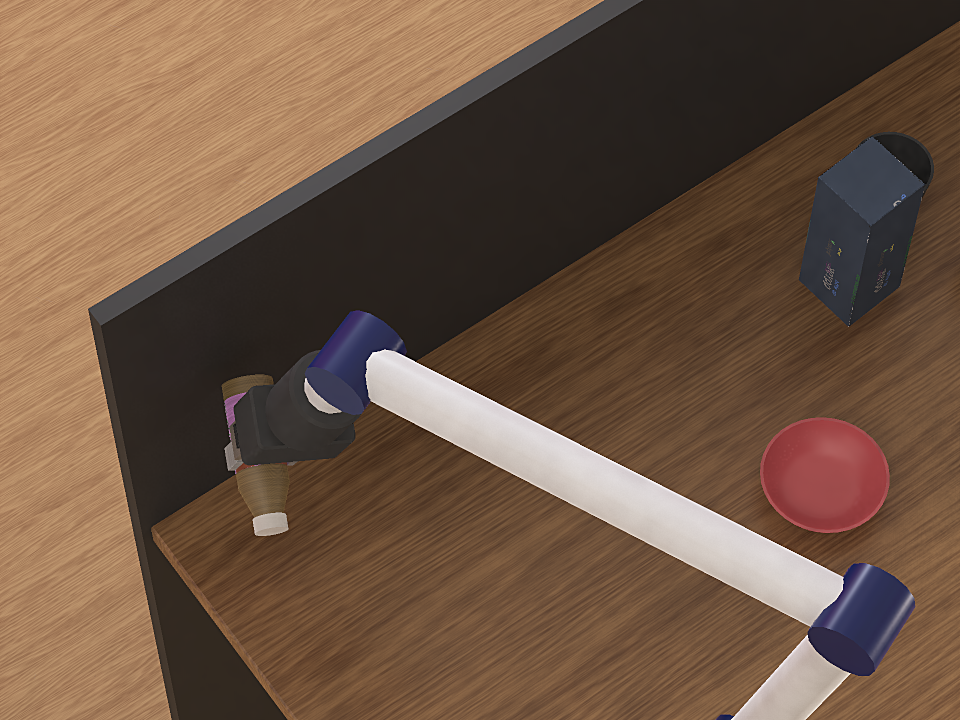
<question>How far into the scene is the box @ (860, 230), counting from the camera in metres? A rough figure will do.</question>
<answer>2.9m</answer>
<question>Find the distance between the bowl @ (824, 475) and the camera. Measure in metres. A rough figure will do.</question>
<answer>3.0m</answer>
<question>Compare point (473, 429) with point (423, 355): which one is closer to the camera?</question>
<answer>Point (473, 429)</answer>
